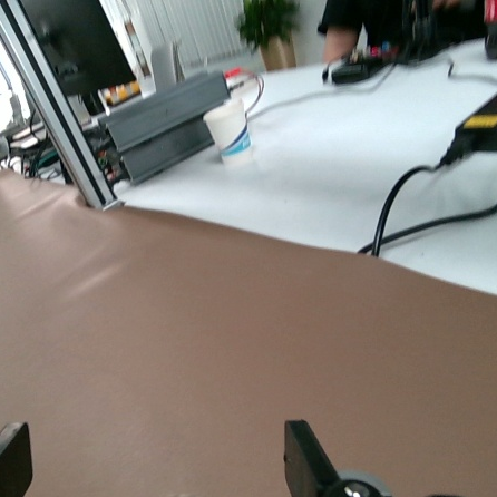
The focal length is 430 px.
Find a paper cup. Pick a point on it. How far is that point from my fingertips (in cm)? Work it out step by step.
Where the fingertips would meet: pixel (159, 426), depth: about 16.4 cm
Paper cup: pixel (225, 122), depth: about 67.4 cm
Forward = object depth - fingertip depth = 67.4 - 16.4 = 51.0 cm
Right of the fingertips: about 7.1 cm
Down from the fingertips: about -29.1 cm
Total distance = sqrt(forward^2 + right^2 + down^2) = sqrt(51.0^2 + 7.1^2 + (-29.1)^2) = 59.1 cm
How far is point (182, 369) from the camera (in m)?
0.34
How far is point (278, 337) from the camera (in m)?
0.34
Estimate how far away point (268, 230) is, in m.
0.50
